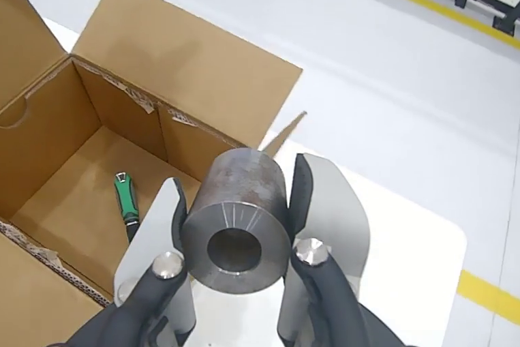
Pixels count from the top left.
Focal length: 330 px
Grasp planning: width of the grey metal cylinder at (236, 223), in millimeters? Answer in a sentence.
Width-wise, the grey metal cylinder at (236, 223) comes in at 35 millimeters.
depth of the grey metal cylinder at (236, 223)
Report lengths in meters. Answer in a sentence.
The grey metal cylinder at (236, 223) lies at roughly 0.106 meters from the camera.
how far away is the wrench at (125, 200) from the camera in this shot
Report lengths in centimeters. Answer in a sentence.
Relative to the camera, the wrench at (125, 200) sits at a depth of 50.6 centimeters.
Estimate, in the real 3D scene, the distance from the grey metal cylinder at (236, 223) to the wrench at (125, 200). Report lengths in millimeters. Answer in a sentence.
The 3D distance between the grey metal cylinder at (236, 223) and the wrench at (125, 200) comes to 439 millimeters.
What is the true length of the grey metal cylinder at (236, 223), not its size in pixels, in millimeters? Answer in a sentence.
Along its longest axis, the grey metal cylinder at (236, 223) measures 52 millimeters.
